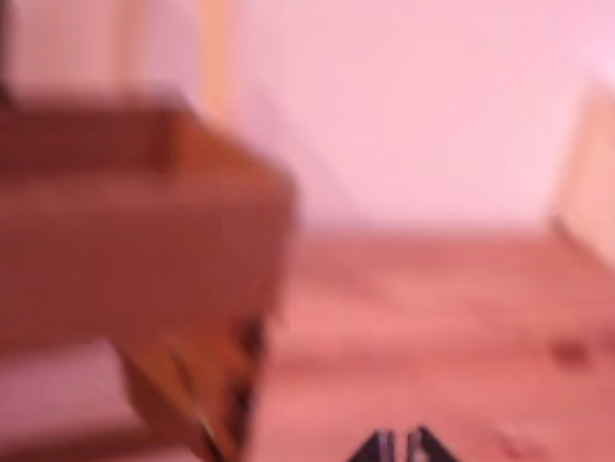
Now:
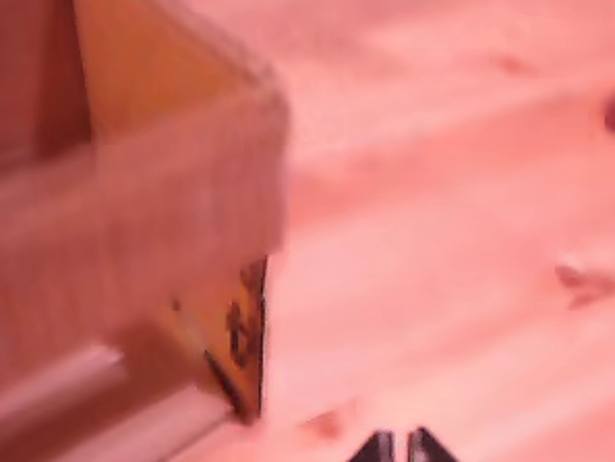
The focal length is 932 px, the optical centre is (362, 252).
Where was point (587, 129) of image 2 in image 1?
[537, 357]
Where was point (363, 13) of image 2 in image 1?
[368, 262]
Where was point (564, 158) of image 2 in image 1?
[515, 370]
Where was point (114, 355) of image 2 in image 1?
[135, 419]
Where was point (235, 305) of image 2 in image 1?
[232, 374]
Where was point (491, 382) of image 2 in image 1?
out of view
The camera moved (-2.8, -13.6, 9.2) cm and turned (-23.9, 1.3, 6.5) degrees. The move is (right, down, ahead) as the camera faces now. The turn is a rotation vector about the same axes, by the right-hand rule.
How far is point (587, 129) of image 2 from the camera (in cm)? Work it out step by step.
Match in image 1: (537, 357)
Lens distortion: small
Corrected for the turn = (537, 357) rotated by (23.9, -1.3, -6.5) degrees = (511, -61)
Disparity in y = -61 - 129 = -190 px
Pixels from centre = -61 - 252 = -313 px
Depth = (focal length × move down - pixels from centre × move ahead) / disparity = (932 × (-13.6) - (-313) × 9.2) / (-190) = (-12675.2 - (-2879.6)) / (-190) = -9795.6 / (-190) = 51.6 cm
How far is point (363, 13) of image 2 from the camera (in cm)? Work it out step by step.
Match in image 1: (368, 262)
Lens distortion: small
Corrected for the turn = (368, 262) rotated by (23.9, -1.3, -6.5) degrees = (324, -148)
Disparity in y = -148 - 13 = -161 px
Pixels from centre = -148 - 252 = -400 px
Depth = (focal length × move down - pixels from centre × move ahead) / disparity = (932 × (-13.6) - (-400) × 9.2) / (-161) = (-12675.2 - (-3680)) / (-161) = -8995.2 / (-161) = 55.9 cm
